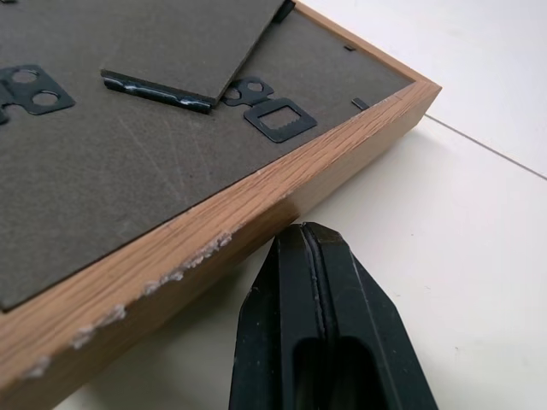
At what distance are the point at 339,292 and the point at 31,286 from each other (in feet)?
0.18

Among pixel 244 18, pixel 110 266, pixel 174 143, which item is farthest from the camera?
pixel 244 18

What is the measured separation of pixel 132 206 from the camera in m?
0.07

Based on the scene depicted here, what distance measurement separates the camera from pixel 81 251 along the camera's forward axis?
0.211ft

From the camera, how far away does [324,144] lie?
0.320ft

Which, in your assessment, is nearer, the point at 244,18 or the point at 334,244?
the point at 334,244

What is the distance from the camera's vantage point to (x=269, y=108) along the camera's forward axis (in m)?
0.11

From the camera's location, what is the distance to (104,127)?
8.9 cm

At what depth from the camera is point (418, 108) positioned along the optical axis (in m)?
0.14

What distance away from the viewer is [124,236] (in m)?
0.07

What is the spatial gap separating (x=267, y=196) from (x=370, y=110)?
0.205 ft

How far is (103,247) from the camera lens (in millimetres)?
65

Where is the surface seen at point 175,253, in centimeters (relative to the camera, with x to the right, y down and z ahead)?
(-1.8, 0.9, 6.5)

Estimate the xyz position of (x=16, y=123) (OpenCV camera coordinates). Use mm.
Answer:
(-63, -20, 83)

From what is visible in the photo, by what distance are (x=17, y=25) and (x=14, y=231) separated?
0.273ft

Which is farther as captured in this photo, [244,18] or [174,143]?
[244,18]

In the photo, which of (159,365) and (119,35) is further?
(119,35)

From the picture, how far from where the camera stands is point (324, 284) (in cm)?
6.7

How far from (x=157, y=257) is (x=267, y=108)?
0.07m

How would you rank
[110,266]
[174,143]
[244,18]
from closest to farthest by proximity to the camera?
[110,266] → [174,143] → [244,18]

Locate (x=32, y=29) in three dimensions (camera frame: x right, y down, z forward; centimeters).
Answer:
(-7.7, -5.7, 10.8)

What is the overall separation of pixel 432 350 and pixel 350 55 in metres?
0.12

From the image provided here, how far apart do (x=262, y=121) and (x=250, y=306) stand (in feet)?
0.19
